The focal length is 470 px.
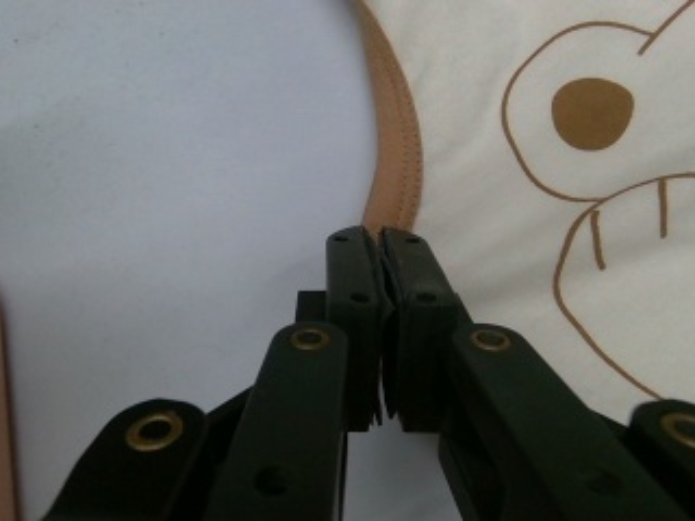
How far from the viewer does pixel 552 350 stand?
108mm

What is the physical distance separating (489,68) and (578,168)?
0.041 m

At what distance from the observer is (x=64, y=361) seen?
0.420 ft

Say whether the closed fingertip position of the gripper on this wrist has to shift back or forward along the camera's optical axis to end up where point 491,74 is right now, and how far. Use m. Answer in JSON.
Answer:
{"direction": "forward", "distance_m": 0.026}

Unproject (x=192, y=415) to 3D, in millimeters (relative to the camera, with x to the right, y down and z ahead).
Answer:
(-20, 20, 60)

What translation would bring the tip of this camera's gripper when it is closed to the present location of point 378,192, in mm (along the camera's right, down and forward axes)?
(1, -26, 11)

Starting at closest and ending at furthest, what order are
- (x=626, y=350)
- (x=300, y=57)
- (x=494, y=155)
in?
1. (x=626, y=350)
2. (x=494, y=155)
3. (x=300, y=57)

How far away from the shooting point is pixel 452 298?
79 millimetres

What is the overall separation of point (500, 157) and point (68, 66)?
0.161m

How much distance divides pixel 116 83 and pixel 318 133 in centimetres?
8.2

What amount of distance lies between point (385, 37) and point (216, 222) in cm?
8.0

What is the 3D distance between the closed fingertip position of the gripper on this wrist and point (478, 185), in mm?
41

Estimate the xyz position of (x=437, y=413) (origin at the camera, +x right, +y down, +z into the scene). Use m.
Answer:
(0.016, 0.027, 0.082)

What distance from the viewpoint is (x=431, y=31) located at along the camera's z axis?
0.492 feet

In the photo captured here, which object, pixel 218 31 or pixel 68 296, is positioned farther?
pixel 218 31

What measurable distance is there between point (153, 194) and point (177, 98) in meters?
0.037

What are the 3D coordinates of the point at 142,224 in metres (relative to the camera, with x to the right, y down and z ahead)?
(-0.062, -0.011, 0.141)

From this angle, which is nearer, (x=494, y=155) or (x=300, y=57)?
(x=494, y=155)

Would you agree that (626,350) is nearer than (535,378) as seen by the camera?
No

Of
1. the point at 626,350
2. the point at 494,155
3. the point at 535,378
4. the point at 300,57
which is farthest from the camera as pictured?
the point at 300,57

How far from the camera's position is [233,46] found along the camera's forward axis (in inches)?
6.44

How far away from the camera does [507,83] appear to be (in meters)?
0.137

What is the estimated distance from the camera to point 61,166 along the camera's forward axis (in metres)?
0.156

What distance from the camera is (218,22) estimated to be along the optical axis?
170 mm

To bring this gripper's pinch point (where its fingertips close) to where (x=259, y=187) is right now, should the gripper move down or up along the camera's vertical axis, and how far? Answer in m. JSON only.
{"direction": "up", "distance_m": 0.029}

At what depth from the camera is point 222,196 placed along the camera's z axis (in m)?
0.140

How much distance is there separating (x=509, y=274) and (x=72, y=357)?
118mm
